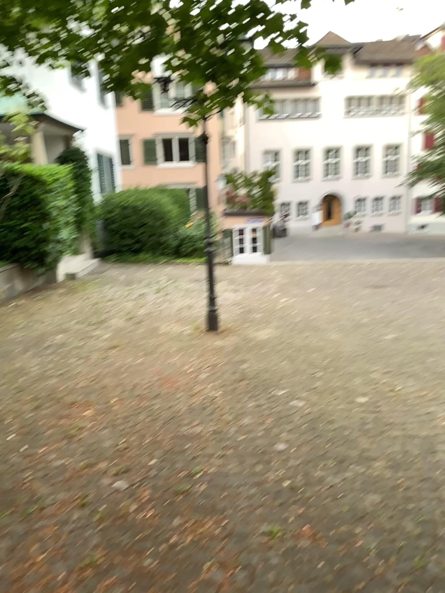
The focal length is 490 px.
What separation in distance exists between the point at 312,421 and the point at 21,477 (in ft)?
6.63

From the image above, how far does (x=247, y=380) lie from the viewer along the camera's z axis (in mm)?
4660

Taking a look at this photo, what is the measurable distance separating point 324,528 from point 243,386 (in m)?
2.11

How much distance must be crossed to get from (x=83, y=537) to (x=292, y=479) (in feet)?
3.88

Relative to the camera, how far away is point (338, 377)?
4.65 m

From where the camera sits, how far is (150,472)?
2.99 meters

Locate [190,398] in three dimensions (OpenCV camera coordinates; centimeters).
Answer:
(-28, 88, 421)

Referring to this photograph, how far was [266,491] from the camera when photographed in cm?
276

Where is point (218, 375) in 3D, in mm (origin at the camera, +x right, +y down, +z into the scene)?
(-54, 785, 4812)

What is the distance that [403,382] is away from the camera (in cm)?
447

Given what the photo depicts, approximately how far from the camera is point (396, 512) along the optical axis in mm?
2523

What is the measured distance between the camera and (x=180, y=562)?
7.19 ft

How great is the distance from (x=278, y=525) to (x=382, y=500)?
61 cm

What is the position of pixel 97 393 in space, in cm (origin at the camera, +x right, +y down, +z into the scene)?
(-111, 88, 436)

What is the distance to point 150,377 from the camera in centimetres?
478

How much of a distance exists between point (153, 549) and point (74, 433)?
1496 mm

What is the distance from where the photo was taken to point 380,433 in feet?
11.3
